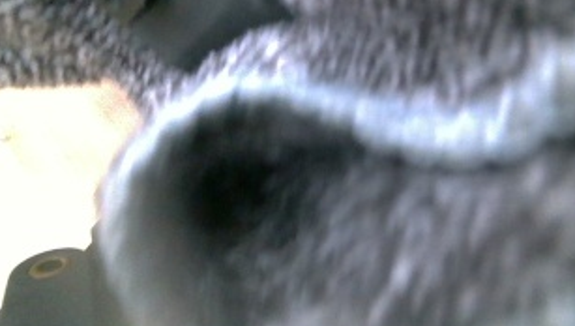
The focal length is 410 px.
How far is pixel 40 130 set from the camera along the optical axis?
12.4 cm

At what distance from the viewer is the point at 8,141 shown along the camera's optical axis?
0.122 metres

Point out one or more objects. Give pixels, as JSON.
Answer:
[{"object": "blurred cloth", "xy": [427, 210]}]

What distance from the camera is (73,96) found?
0.425 feet

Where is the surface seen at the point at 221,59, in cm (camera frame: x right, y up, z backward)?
(-1.0, 1.5, -6.0)

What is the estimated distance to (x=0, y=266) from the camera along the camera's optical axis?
0.104m

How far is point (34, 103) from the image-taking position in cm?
12.9

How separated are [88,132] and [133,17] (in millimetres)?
79

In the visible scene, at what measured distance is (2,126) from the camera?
125 millimetres

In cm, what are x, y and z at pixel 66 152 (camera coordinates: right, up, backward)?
(-6.4, 0.3, -12.0)

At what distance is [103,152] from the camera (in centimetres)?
11.9

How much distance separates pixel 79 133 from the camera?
0.403 feet
